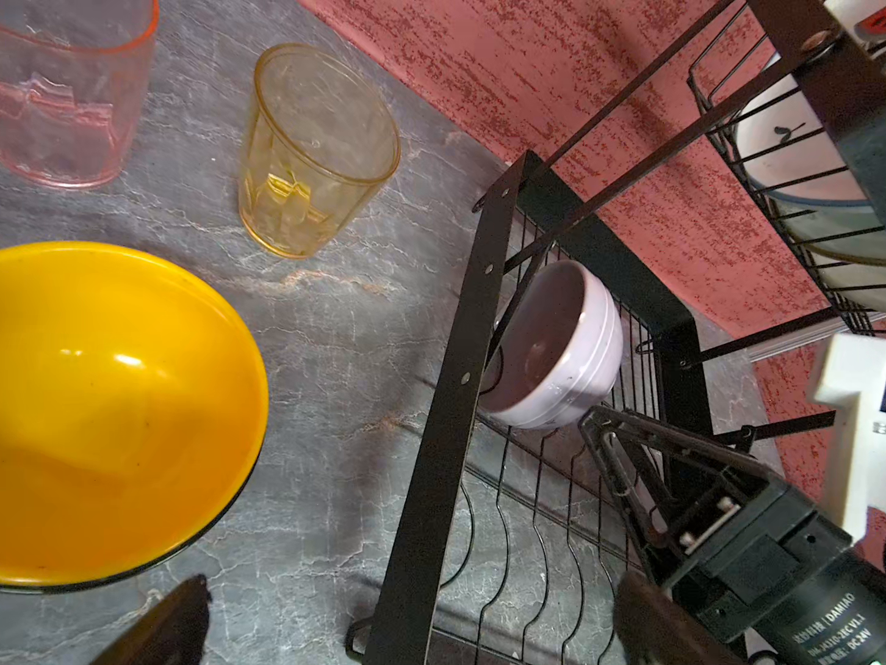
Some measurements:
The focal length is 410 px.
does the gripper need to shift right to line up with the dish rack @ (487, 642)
Yes
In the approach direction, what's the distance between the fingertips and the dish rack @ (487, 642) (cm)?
10.1cm or so.
